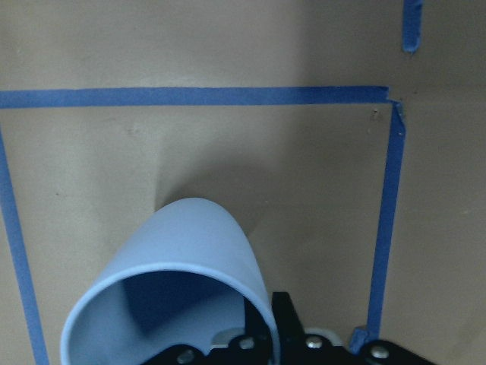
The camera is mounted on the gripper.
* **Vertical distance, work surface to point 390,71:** 0.00 m
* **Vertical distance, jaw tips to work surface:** 0.07 m
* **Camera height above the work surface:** 0.21 m
